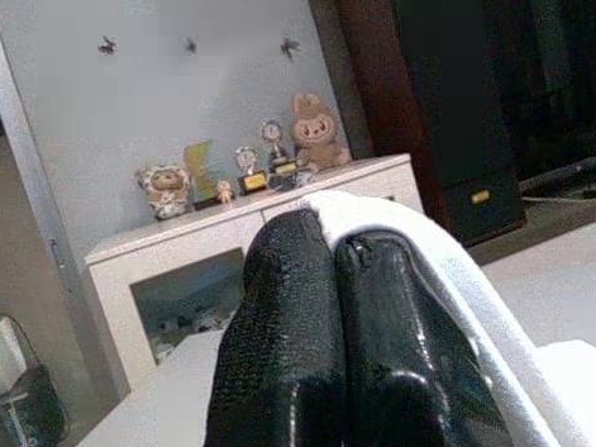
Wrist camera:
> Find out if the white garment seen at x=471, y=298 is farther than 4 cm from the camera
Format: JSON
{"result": true}
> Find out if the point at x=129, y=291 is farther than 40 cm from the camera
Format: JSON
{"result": true}
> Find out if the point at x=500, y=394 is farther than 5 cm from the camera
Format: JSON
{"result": true}
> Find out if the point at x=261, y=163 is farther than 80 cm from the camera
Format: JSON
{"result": true}
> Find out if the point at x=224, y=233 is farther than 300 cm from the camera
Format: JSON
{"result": false}
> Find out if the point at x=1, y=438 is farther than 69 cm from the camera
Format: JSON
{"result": true}
